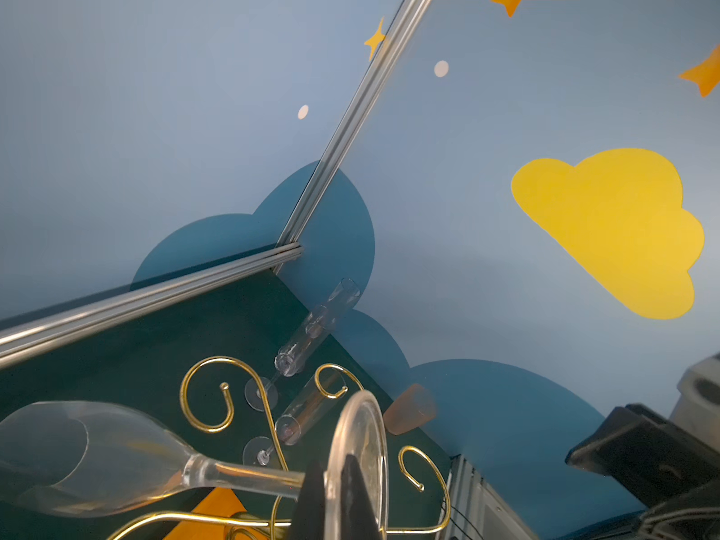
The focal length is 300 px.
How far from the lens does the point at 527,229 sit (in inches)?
24.46

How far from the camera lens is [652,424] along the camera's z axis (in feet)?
0.974

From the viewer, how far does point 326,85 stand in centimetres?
54.6

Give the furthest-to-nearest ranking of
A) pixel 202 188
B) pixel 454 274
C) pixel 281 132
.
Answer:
pixel 454 274 > pixel 281 132 > pixel 202 188

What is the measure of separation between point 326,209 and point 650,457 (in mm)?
656

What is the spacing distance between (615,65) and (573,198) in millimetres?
182

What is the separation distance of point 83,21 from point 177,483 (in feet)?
1.046

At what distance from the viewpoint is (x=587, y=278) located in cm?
60.7

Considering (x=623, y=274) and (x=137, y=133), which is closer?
(x=137, y=133)

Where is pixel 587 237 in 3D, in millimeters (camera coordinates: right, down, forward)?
(399, -51, 591)

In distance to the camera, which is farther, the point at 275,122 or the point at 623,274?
the point at 623,274

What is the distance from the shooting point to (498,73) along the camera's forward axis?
57.7 centimetres

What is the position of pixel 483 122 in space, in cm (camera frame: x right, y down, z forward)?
(21.9, -24.8, 60.2)

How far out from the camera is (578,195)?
1.906 feet

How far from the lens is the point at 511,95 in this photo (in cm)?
57.9

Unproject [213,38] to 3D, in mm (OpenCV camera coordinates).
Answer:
(-157, -228, 324)

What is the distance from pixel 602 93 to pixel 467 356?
502mm

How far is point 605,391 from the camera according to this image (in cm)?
64.2

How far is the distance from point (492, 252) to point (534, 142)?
0.633 ft

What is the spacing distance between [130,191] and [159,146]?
0.064m

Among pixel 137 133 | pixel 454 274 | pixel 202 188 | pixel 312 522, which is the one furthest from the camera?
pixel 454 274

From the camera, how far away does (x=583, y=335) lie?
63.1 cm

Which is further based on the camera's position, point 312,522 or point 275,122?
point 275,122
